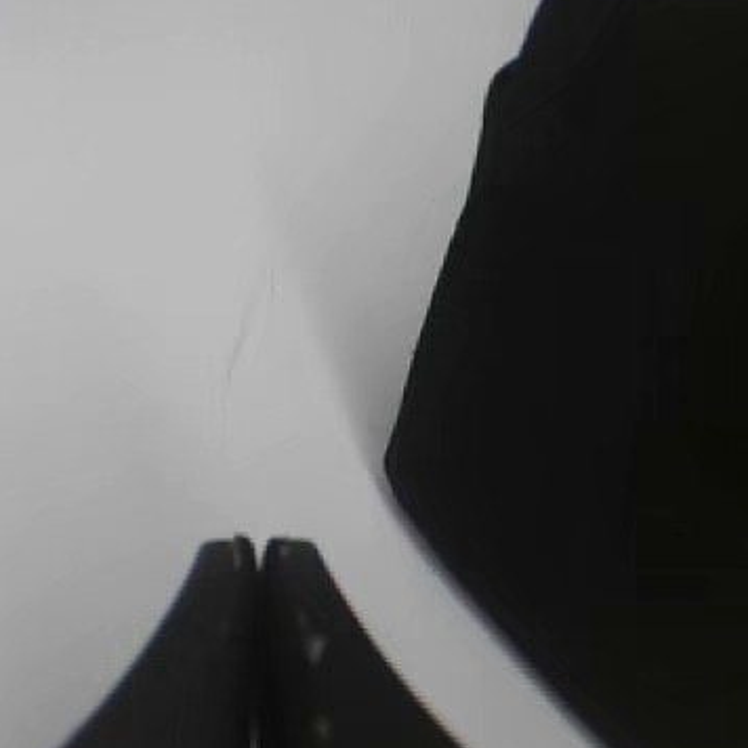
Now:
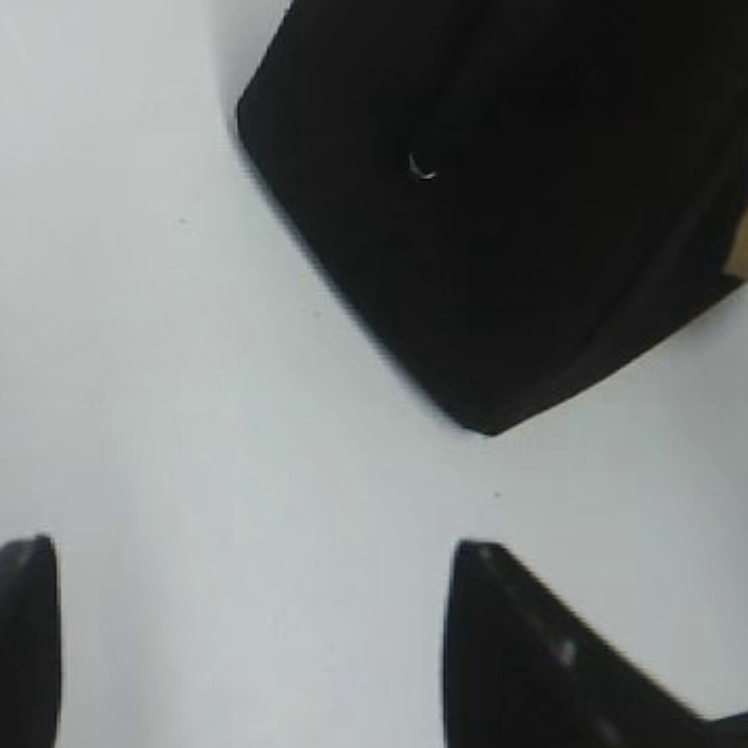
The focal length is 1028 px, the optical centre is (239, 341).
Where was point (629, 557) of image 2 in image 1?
out of view
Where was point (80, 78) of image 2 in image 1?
[99, 462]
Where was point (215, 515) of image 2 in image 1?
out of view
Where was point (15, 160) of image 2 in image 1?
[38, 595]
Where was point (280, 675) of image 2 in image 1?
out of view
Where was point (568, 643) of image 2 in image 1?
on the gripper
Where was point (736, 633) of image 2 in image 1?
out of view
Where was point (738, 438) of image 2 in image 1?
out of view
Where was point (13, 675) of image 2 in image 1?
on the gripper
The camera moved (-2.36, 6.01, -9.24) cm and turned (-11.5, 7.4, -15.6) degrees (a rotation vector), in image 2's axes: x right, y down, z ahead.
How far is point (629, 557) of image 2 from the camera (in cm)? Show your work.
Match in image 1: out of view, so can't triangulate
Depth ≈ 35.4 cm
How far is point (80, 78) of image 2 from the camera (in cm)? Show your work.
Match in image 1: (99, 462)
Lens distortion: small
With the camera's turn undone = (99, 462) rotated by (11.5, -7.4, 15.6) degrees = (-38, 196)
Disparity in x = -38 − 80 = -118 px
Pixels from centre = -38 − 239 = -277 px
Depth = (focal length × move right − pixels from centre × move ahead) ÷ disparity = (1028 × (-2.36) − (-277) × (-9.24)) ÷ (-118) = (-2426.08 − 2559.48) ÷ (-118) = -4985.56 ÷ (-118) = 42.3 cm
